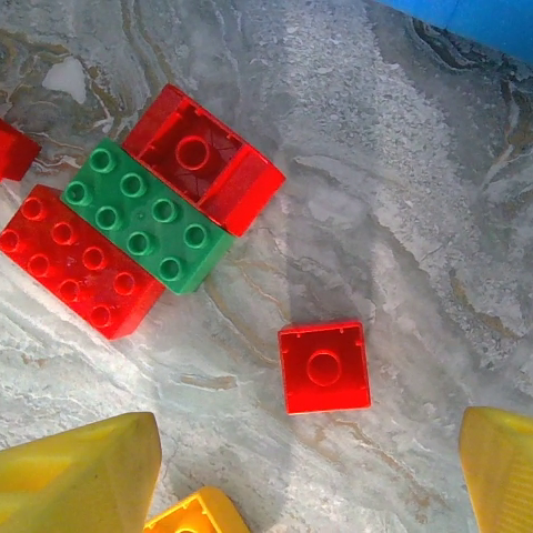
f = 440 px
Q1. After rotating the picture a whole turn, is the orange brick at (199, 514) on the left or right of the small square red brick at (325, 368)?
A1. left

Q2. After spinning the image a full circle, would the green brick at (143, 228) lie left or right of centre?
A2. left

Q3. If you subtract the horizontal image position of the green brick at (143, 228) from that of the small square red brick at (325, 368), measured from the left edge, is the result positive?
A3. yes

